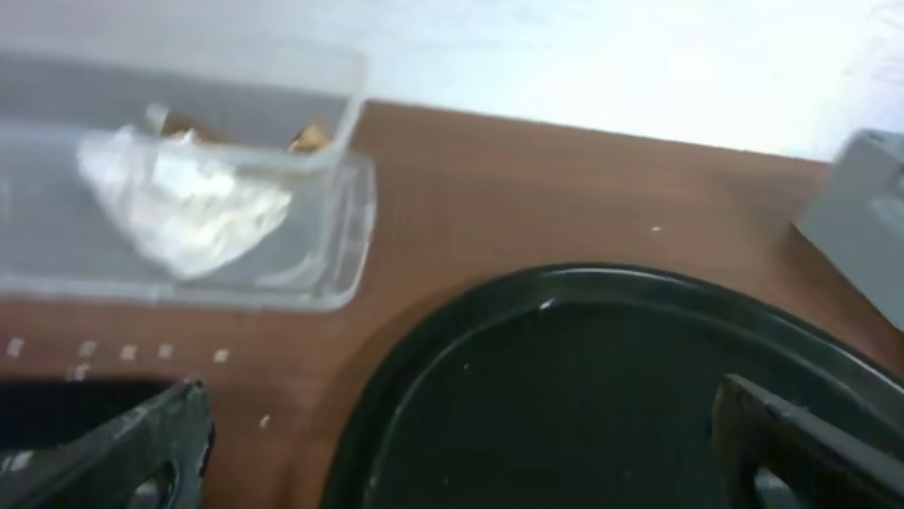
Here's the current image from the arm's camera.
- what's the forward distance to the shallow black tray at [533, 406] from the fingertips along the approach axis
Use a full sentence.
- The forward distance from the fingertips along the gripper's axis to the shallow black tray at [533, 406] is 5.4 in.
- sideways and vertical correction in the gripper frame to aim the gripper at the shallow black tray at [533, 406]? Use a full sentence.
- To center the shallow black tray at [533, 406] on the tool axis, the gripper moves 1.5 in to the right and 5.5 in down.
